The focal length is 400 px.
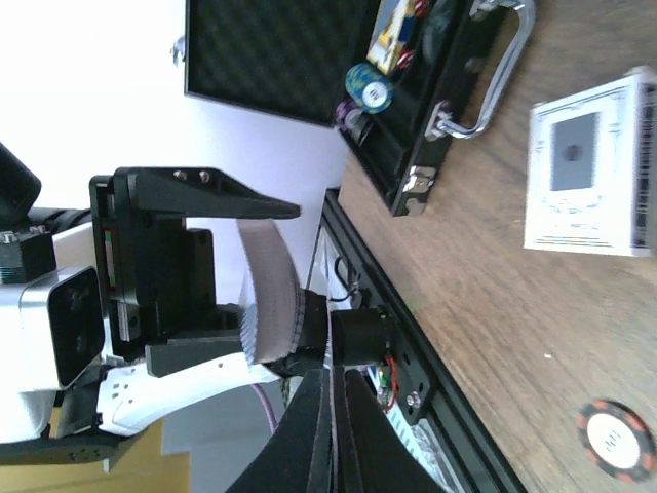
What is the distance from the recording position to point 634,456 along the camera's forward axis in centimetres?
20.6

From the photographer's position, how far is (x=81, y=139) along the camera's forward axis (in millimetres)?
548

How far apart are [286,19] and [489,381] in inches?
17.74

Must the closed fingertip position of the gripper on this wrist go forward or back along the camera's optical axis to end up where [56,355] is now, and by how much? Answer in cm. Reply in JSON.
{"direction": "forward", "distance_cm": 5.3}

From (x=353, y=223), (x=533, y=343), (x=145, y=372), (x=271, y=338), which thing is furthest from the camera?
(x=353, y=223)

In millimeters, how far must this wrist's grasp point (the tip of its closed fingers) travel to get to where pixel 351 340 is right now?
336

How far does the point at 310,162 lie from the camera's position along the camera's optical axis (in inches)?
25.62

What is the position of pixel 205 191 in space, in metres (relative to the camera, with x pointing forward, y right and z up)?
(0.191, -0.058, 0.026)

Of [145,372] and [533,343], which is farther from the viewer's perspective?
[145,372]

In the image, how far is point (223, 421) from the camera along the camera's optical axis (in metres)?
2.47

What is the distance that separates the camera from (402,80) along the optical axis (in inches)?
15.87

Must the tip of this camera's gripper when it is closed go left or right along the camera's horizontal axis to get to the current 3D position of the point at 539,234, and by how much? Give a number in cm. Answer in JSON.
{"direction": "right", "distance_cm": 12.9}

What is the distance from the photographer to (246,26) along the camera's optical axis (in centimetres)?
48.4

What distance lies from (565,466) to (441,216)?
0.21 metres

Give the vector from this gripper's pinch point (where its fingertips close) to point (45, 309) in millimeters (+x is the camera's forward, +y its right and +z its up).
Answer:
(47, -103, 12)

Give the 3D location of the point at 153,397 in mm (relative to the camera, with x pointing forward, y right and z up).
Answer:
(408, -177, -155)

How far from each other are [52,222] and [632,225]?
0.31 m

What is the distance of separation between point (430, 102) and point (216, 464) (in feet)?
9.08

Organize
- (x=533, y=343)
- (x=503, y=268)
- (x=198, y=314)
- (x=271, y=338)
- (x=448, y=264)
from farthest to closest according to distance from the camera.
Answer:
(x=448, y=264) > (x=503, y=268) > (x=533, y=343) > (x=198, y=314) > (x=271, y=338)

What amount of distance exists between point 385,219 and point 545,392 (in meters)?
0.27

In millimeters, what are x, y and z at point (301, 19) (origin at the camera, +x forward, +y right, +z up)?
(479, -30, 274)

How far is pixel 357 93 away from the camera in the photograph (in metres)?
0.46

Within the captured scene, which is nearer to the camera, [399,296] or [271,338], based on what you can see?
[271,338]

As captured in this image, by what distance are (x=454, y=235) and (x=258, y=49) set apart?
0.34 metres

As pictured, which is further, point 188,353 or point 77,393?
point 77,393

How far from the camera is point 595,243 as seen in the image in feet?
0.69

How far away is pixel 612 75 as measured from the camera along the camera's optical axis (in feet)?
0.73
